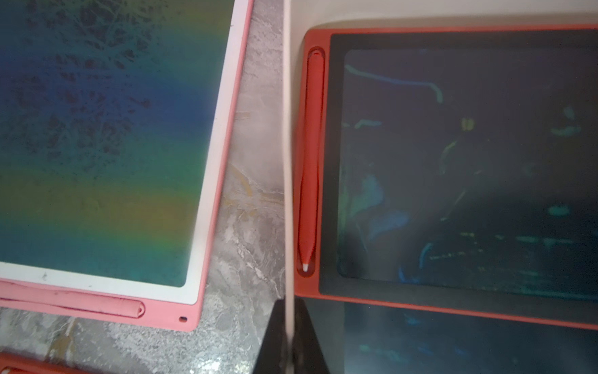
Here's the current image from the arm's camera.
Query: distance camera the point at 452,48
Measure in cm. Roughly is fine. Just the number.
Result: 13
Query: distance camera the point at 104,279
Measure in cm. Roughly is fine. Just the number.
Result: 14
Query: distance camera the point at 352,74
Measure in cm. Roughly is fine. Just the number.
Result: 14
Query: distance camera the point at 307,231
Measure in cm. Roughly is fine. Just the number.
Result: 13
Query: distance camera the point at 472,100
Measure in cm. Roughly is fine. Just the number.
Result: 13
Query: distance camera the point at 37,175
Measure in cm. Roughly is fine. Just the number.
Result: 13
